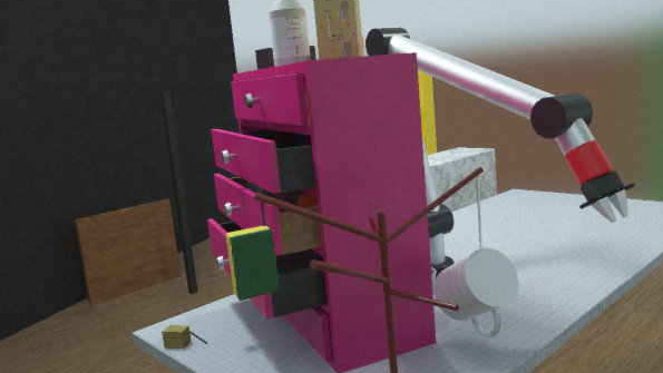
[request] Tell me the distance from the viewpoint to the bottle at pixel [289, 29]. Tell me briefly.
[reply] 103.5 cm or so.
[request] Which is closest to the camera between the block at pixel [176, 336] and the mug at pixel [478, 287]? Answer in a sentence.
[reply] The closer one is the mug.
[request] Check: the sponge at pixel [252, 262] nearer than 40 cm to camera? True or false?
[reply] false
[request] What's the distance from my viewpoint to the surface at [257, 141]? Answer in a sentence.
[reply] The surface at [257, 141] sits about 95.5 cm away.
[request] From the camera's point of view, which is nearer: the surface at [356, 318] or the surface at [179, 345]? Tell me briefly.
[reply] The surface at [356, 318].
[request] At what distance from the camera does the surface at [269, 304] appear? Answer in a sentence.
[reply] I'd say 94.0 cm.
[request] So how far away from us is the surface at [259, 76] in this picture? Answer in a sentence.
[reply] That's 113.7 cm.
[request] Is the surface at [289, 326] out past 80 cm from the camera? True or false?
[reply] true
